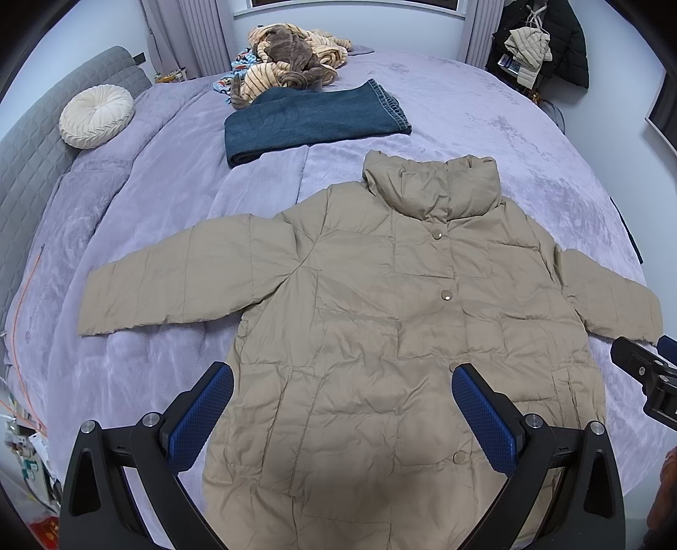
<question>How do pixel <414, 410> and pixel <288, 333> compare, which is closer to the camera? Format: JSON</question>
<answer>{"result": "pixel <414, 410>"}</answer>
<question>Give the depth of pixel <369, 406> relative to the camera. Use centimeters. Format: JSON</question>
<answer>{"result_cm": 22.3}</answer>
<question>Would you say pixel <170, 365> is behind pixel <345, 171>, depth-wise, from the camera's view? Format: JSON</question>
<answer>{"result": false}</answer>
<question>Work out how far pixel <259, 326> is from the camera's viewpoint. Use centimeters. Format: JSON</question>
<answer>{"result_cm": 27.0}</answer>
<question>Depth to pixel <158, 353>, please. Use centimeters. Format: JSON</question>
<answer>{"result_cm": 28.5}</answer>
